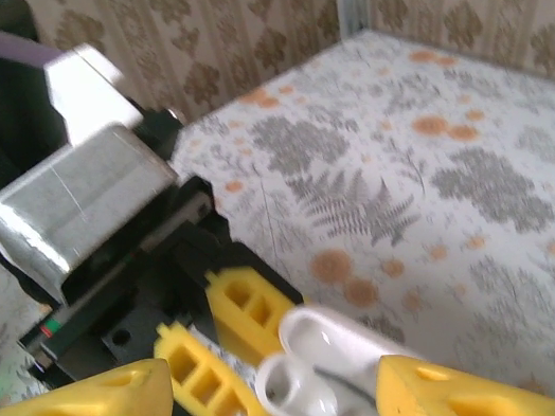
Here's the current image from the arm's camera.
Question: is pixel 338,343 closer than 20 centimeters to the camera
(yes/no)
Answer: Yes

Question: is pixel 157,152 closer than 20 centimeters to the camera
(yes/no)
Answer: Yes

Question: is pixel 246,217 closer than 20 centimeters to the camera
(yes/no)
Answer: No

Question: is pixel 137,373 closer than 10 centimeters to the camera
(yes/no)
Answer: Yes

Question: is pixel 408,347 closer than 70 centimeters to the camera
(yes/no)
Answer: Yes

